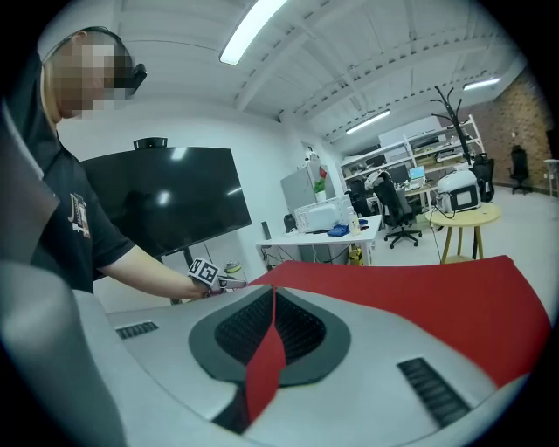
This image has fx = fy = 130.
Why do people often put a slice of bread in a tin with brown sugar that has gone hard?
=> Its moisture softens the sugar.
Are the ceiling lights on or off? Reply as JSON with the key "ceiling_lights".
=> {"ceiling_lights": "on"}
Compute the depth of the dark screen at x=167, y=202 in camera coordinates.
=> Approximately 69.5 centimetres.
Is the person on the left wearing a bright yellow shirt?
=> No, it's dark.
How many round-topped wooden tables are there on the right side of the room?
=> One
